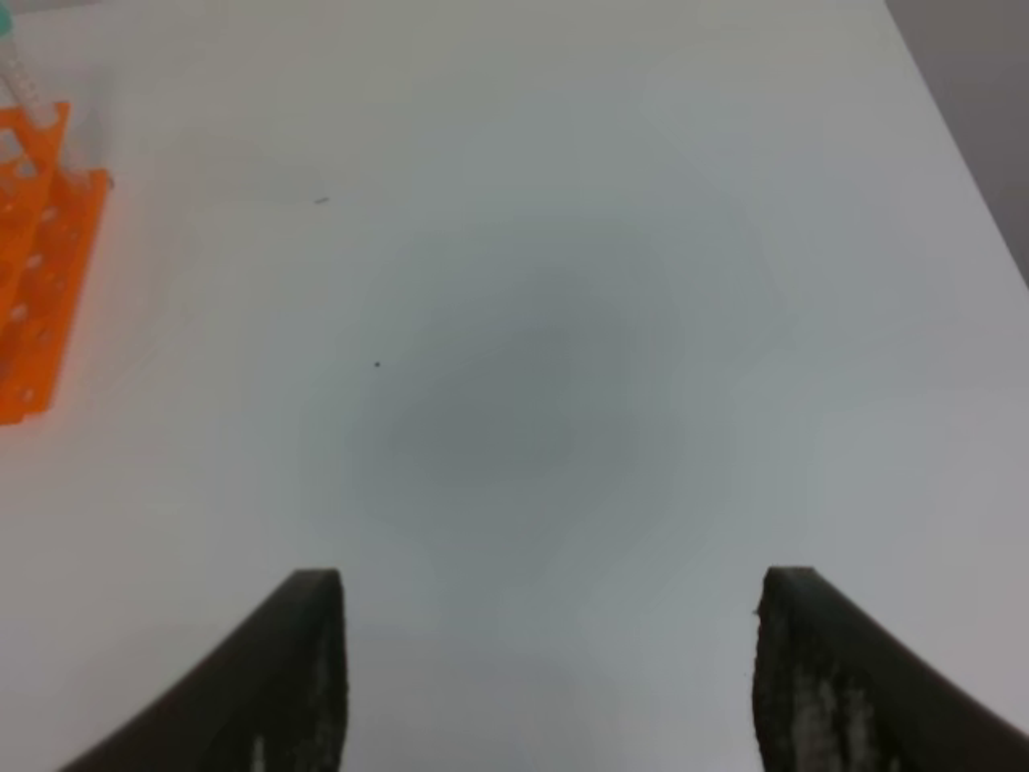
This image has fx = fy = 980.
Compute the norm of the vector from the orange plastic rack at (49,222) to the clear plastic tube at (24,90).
around 2.6 in
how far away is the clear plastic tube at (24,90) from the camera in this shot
around 19.6 in
